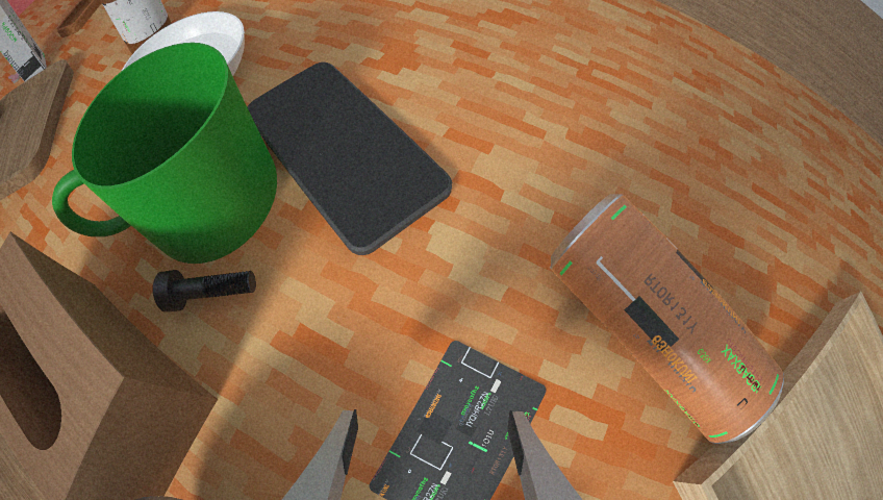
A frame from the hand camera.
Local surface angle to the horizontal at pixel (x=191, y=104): 90°
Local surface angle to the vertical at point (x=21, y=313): 90°
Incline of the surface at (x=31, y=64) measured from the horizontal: 90°
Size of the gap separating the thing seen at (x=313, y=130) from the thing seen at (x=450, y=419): 6.3 cm
